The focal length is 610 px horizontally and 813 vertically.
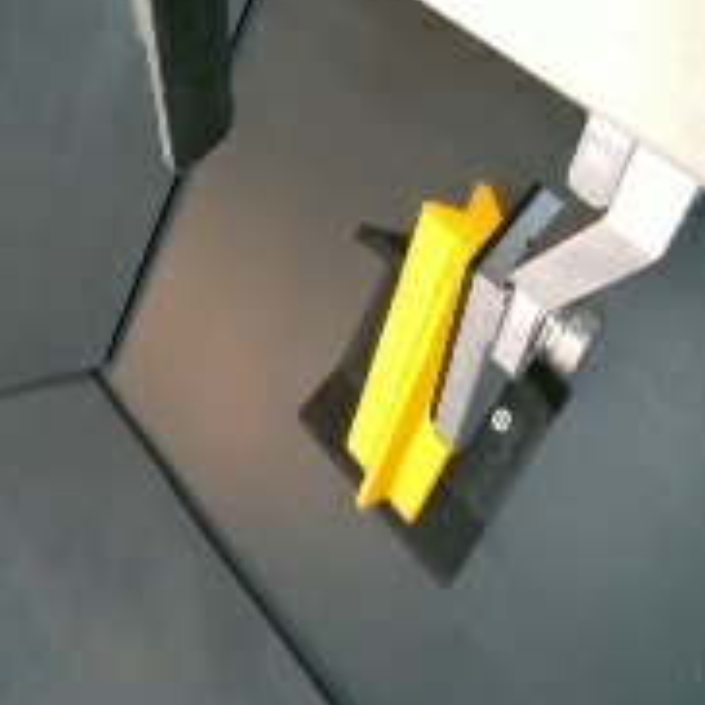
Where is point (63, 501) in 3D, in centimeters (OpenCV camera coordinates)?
(-22.7, 8.8, 45.2)

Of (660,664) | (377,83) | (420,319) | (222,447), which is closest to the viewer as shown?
(420,319)

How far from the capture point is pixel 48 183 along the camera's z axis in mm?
430

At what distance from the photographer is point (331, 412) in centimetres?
38.7

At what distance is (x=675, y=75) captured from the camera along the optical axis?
7.5 centimetres

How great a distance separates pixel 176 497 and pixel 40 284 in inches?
6.56

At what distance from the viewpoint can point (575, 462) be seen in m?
0.356

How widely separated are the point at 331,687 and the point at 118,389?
249mm

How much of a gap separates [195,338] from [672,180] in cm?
40.1

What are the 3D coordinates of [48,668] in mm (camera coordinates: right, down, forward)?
(-215, 168, 403)

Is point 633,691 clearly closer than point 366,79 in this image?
Yes

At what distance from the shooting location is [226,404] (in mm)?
450

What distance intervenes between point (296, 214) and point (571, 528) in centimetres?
22.8

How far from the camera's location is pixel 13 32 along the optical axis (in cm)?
38.9

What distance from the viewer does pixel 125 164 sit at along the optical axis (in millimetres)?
437

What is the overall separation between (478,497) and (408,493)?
5.1 cm

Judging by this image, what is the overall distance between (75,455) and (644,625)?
15.99 inches

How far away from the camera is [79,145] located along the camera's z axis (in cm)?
42.5

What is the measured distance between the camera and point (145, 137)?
1.422 ft

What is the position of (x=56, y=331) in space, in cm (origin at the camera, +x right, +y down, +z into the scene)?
(-24.3, -1.3, 47.2)

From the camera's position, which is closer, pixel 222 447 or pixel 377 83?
pixel 377 83

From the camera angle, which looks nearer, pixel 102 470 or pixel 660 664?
pixel 660 664

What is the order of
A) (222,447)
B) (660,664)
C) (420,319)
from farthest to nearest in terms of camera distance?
(222,447)
(660,664)
(420,319)
